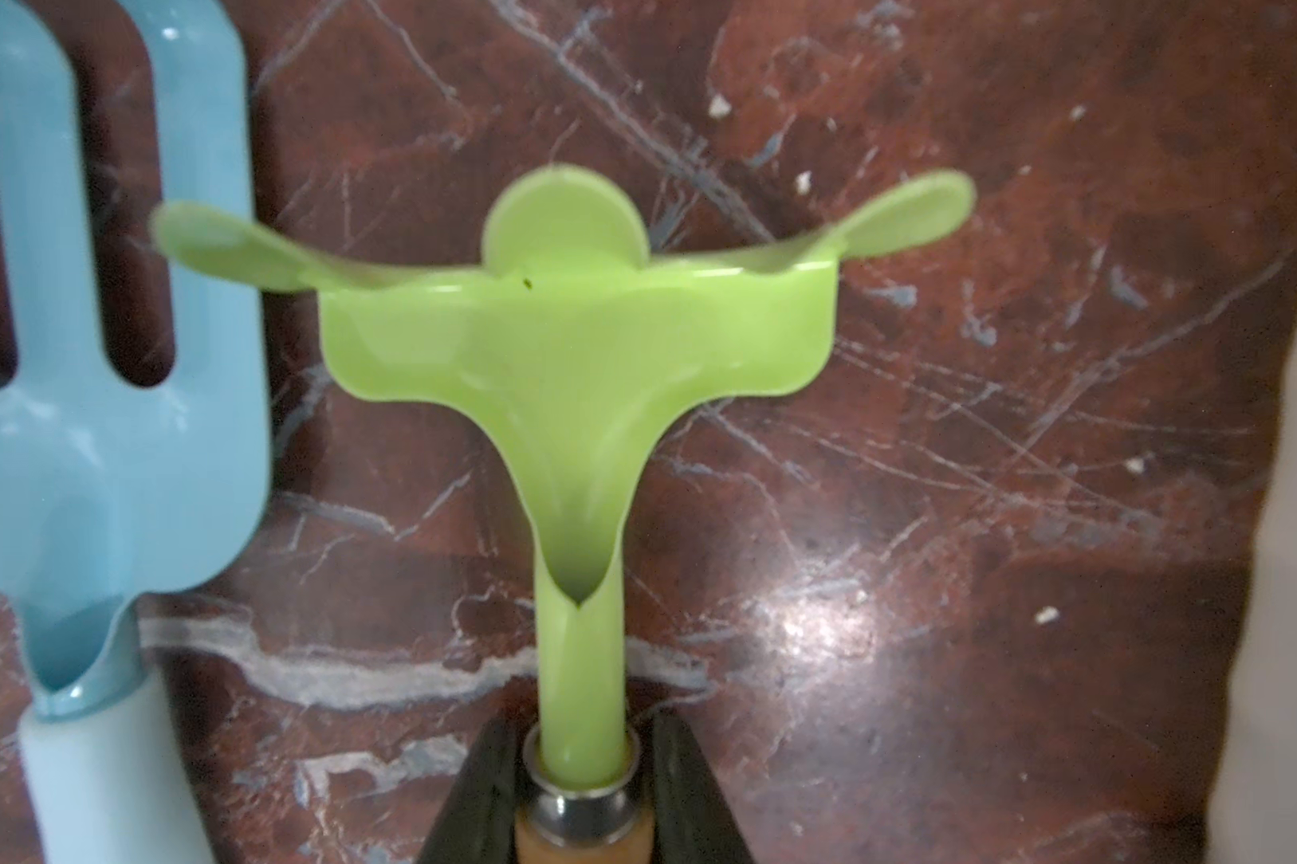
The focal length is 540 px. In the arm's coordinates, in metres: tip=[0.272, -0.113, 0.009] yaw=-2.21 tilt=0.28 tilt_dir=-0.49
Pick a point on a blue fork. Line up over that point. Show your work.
Blue fork: pixel (56, 382)
Going straight down, the gripper lands at: (588, 746)
Offset right in the image ~ -0.080 m
Offset up in the image ~ 0.061 m
Image right, in the arm's axes = (cos(yaw), sin(yaw)) = (cos(-2.21), sin(-2.21)) = (-0.597, -0.803)
Image up, in the arm's axes = (-sin(yaw), cos(yaw)) = (0.803, -0.597)
Move = offset right * image right + offset up * image up = -0.080 * (-0.597, -0.803) + 0.061 * (0.803, -0.597) = (0.097, 0.028) m
New position = tip + move = (0.272, -0.113) + (0.097, 0.028) = (0.369, -0.085) m
Length of the move = sqrt(0.097**2 + 0.028**2) = 0.101 m
Lined up before moving (within 0.02 m)? 0.101 >= 0.02, so no
